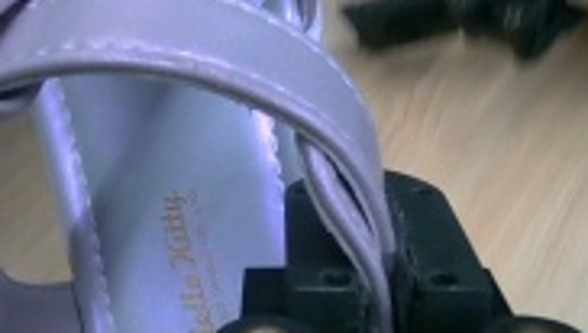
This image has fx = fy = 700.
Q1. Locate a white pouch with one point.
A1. not in this picture

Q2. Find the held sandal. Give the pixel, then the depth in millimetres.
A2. [134, 127], 128 mm

